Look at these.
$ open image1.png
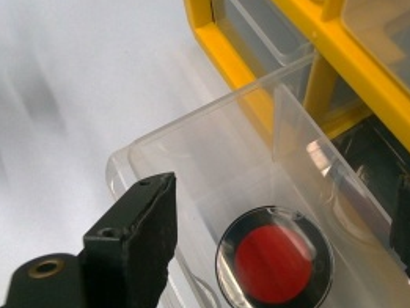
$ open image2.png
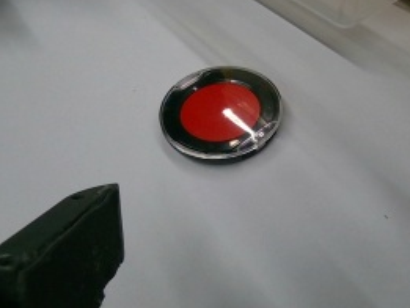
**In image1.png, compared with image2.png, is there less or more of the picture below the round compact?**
less

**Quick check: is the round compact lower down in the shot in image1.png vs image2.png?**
yes

